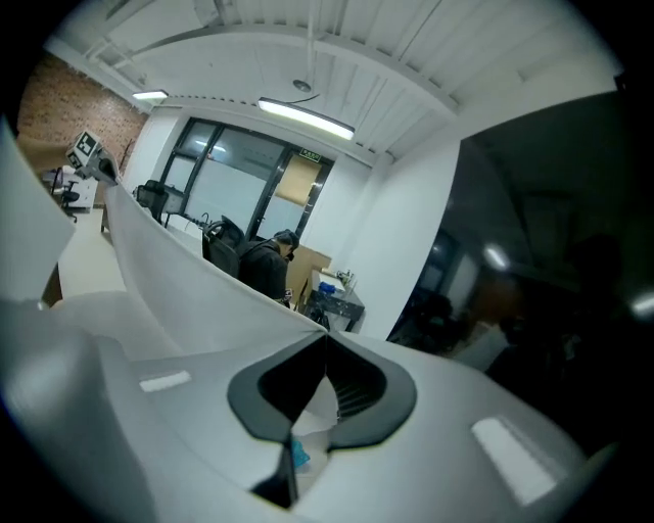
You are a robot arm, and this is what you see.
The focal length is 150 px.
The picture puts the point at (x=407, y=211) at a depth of 1.3 m.
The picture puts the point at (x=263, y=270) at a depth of 1.0 m.
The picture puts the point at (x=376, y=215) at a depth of 1.9 m.
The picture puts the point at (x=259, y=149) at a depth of 2.4 m.
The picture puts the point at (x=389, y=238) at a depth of 1.4 m.
